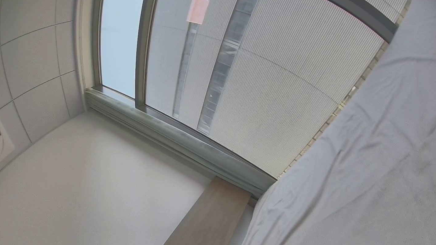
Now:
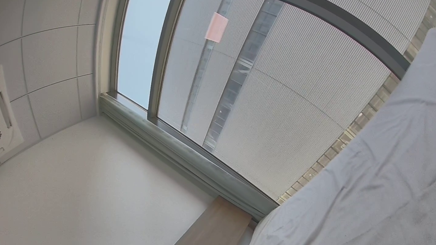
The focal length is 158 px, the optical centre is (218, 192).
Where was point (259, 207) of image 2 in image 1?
[258, 184]
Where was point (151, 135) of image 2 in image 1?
[142, 123]
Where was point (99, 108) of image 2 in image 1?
[86, 104]
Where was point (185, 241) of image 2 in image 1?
[186, 225]
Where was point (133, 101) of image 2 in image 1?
[119, 92]
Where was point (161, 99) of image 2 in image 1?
[147, 87]
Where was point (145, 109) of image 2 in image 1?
[132, 97]
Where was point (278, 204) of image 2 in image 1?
[276, 179]
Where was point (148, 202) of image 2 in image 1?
[146, 190]
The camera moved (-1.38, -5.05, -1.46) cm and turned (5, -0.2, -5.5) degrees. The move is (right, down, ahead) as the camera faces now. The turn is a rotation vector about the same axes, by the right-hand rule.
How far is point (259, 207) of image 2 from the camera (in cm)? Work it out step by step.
Same point in image 1: (258, 184)
Lens distortion: small
With the camera's turn undone = (258, 184) rotated by (-5, 0.2, 5.5) degrees = (259, 202)
Parallax in y = 202 − 207 = -5 px, too small to triangulate
Depth by eye ≈ 137.0 cm
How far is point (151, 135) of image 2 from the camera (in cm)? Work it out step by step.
Same point in image 1: (142, 123)
Lens distortion: too large to triangulate
Depth by eye ≈ 148.9 cm
